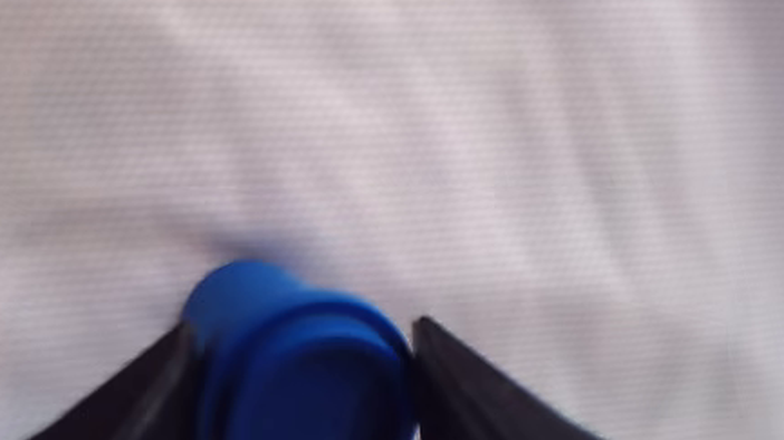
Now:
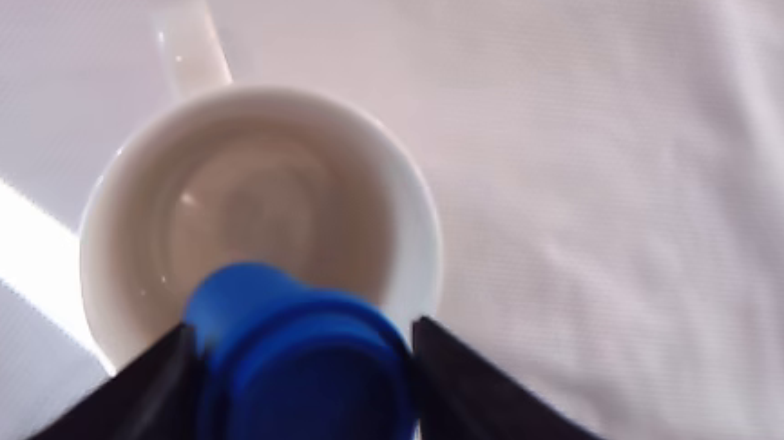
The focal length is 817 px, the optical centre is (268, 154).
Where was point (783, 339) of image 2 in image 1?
[571, 121]
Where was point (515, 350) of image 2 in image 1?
[131, 202]
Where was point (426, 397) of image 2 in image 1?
on the gripper
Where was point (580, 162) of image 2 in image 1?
out of view
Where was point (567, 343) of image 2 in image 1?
[221, 176]
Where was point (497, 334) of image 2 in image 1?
[94, 179]
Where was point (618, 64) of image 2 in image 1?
out of view
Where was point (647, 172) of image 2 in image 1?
out of view
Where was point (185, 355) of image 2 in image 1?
on the gripper
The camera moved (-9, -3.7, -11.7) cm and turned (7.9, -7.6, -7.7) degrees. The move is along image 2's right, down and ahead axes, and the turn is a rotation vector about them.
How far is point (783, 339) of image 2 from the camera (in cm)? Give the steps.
In image 1: (571, 121)
Lens distortion: small
With the camera's turn undone = (571, 121) rotated by (-7.9, 7.6, 7.7) degrees = (698, 287)
Shift in x = 698 - 783 = -85 px
Pixels from centre = 698 - 268 = 430 px
Depth = (focal length * move right - pixels from centre * move ahead) / shift = (817 * (-9) - 430 * (-11.7)) / (-85) = (-7353 - (-5031)) / (-85) = -2322 / (-85) = 27.3 cm
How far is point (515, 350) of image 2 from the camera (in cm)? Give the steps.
In image 1: (131, 202)
Lens distortion: small
With the camera's turn undone = (131, 202) rotated by (-7.9, 7.6, 7.7) degrees = (226, 303)
Shift in x = 226 - 515 = -289 px
Pixels from centre = 226 - 268 = -42 px
Depth = (focal length * move right - pixels from centre * move ahead) / shift = (817 * (-9) - (-42) * (-11.7)) / (-289) = (-7353 - 491.4) / (-289) = -7844.4 / (-289) = 27.1 cm
